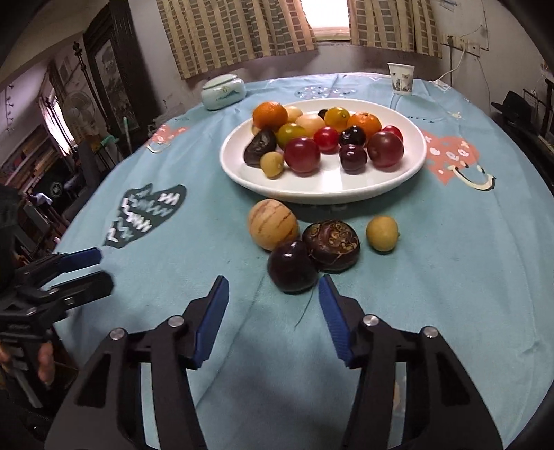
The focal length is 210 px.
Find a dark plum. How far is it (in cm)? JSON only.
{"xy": [293, 267], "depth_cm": 13.1}
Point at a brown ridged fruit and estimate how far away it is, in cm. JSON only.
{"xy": [331, 246], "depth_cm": 14.2}
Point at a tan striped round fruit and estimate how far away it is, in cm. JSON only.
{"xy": [273, 224], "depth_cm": 15.1}
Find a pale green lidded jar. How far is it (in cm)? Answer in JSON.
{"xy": [223, 91], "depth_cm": 48.9}
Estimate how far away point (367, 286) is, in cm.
13.6
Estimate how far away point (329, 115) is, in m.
0.256
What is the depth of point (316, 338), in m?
0.120
